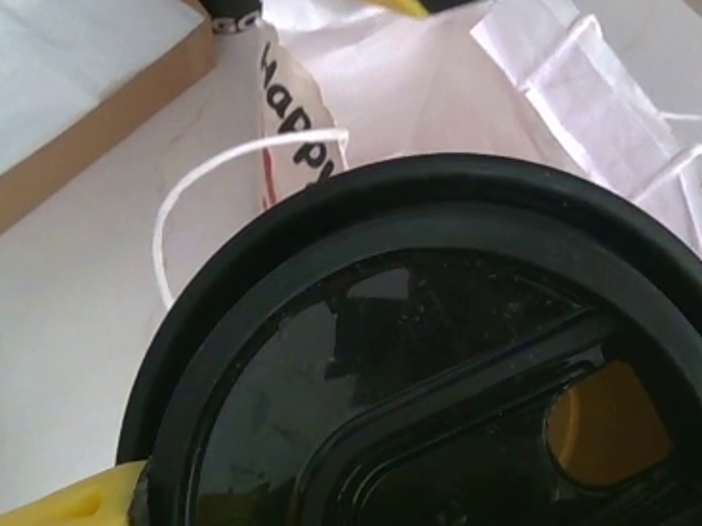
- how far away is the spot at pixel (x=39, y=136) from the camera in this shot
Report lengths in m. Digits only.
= 0.499
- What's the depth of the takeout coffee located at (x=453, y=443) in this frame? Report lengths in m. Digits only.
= 0.089
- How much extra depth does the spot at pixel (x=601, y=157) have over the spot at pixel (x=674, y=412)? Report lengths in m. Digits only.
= 0.243
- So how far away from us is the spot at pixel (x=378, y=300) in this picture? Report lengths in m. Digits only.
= 0.091
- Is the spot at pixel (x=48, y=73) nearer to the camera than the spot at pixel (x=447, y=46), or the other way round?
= spot at pixel (x=447, y=46)
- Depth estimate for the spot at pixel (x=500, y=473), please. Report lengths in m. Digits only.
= 0.088
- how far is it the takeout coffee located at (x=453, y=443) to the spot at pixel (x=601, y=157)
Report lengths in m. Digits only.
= 0.267
